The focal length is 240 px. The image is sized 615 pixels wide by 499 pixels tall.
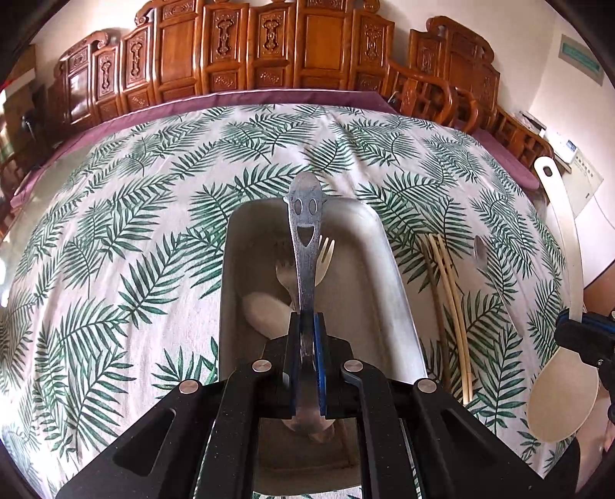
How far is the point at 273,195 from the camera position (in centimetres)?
26.9

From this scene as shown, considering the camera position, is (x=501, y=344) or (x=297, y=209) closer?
(x=297, y=209)

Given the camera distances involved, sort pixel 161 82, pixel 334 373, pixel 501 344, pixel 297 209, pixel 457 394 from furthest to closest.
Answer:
pixel 161 82 > pixel 501 344 > pixel 457 394 > pixel 297 209 > pixel 334 373

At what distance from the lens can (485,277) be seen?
0.765ft

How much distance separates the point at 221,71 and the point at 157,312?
115.9 centimetres

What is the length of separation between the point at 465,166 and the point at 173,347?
57.6 cm

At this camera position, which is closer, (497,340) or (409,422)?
(409,422)

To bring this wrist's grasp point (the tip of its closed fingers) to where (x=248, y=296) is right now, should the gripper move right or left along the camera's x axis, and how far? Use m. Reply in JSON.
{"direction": "left", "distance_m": 0.048}

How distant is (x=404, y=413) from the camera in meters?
0.065

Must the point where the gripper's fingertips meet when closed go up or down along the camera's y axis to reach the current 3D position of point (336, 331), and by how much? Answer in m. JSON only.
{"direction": "down", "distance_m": 0.022}

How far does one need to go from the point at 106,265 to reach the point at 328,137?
391 mm

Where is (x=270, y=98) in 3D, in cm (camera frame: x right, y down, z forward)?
(-14.7, -66.1, 78.2)

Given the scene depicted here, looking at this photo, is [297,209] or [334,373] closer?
[334,373]

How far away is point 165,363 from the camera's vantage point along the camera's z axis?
157mm

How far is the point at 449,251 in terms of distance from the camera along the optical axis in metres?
0.249

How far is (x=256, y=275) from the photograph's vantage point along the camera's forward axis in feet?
0.684

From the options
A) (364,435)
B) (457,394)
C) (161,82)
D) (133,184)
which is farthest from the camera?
(161,82)

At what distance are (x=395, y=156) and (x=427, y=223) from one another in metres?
0.160

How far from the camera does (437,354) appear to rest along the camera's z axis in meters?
0.180

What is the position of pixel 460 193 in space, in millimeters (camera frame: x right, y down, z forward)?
(259, -114, 326)

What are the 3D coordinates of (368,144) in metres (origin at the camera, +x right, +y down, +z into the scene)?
(0.109, -0.208, 0.374)

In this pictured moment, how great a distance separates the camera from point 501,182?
1.287 ft

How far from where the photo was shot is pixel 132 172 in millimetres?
295

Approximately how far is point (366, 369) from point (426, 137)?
0.555 meters

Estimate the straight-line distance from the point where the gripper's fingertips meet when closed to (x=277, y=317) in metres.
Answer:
0.050

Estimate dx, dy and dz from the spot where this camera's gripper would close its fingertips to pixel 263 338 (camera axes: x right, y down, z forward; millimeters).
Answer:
(-34, 26, 47)
